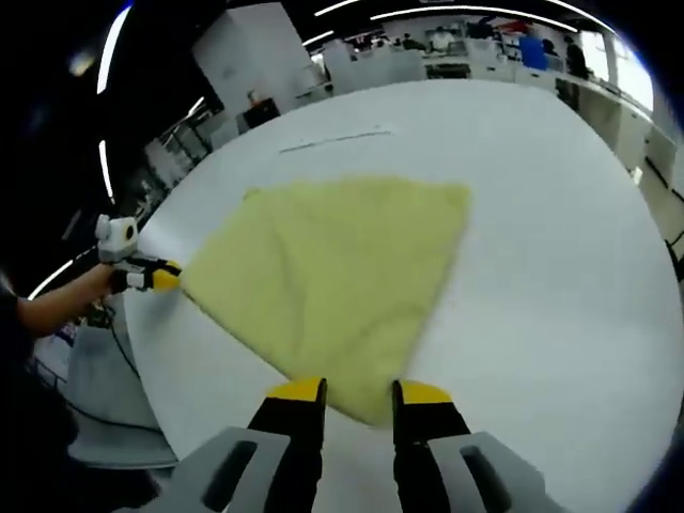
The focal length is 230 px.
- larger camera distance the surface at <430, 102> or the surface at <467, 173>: surface at <430, 102>
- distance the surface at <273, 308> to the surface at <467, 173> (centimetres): 24.6
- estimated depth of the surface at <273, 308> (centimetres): 19.3
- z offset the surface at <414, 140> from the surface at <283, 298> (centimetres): 9.9
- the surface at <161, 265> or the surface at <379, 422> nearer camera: surface at <379, 422>
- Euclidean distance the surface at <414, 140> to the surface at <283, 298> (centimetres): 29.1
